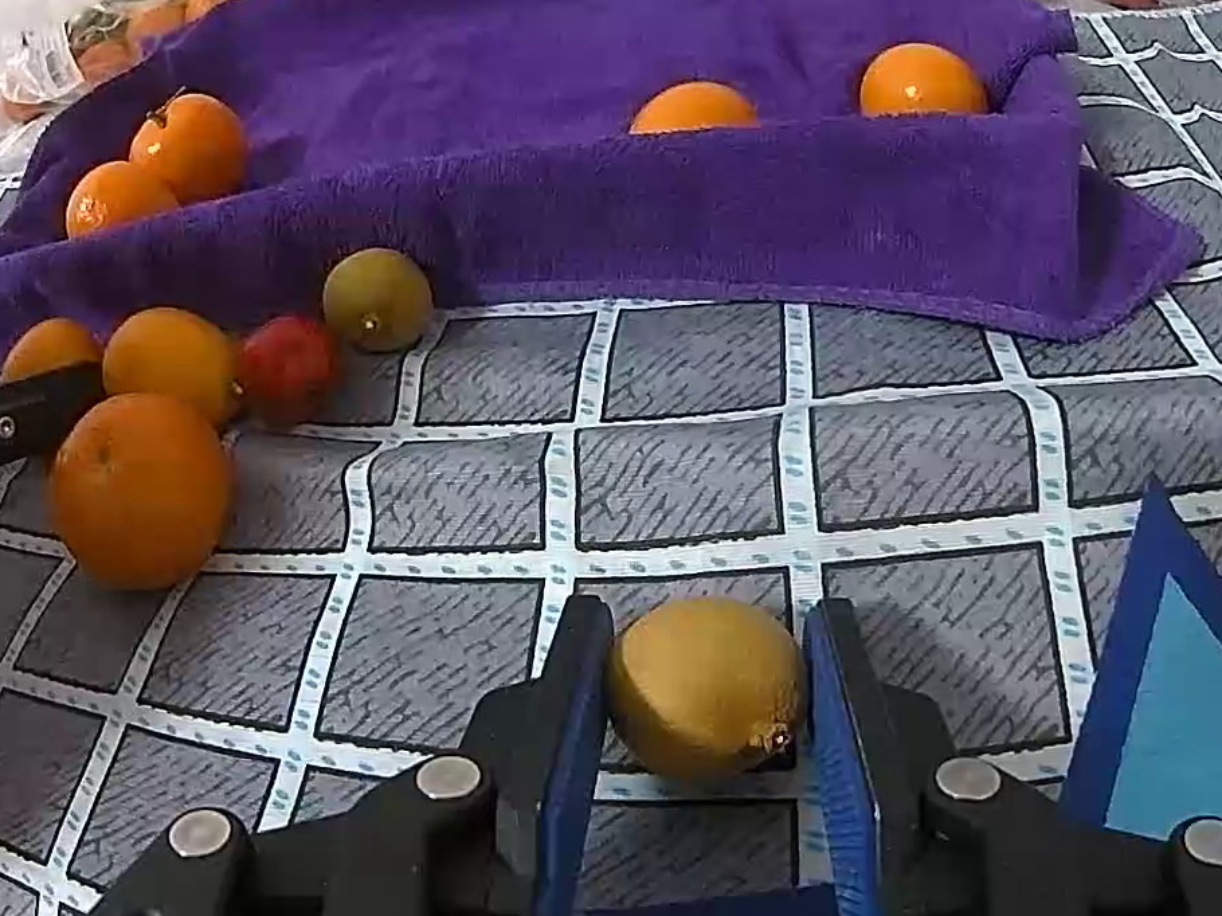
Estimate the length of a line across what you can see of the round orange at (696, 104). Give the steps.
Physical size ≈ 2.6 cm
Edge pixels: (639, 109), (747, 100)
Size in pixels = √((747 − 639)² + (109 − 100)²) = 108 px
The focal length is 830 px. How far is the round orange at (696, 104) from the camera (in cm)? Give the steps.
Distance from the camera = focal length × physical size ÷ size in pixels = 830 × 2.6 ÷ 108 = 20.0 cm
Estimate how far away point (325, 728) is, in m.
0.121
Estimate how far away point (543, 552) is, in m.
0.141
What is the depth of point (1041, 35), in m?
0.179
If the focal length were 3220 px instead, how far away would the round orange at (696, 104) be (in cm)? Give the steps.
Distance from the camera = focal length × physical size ÷ size in pixels = 3220 × 2.6 ÷ 108 = 77.5 cm
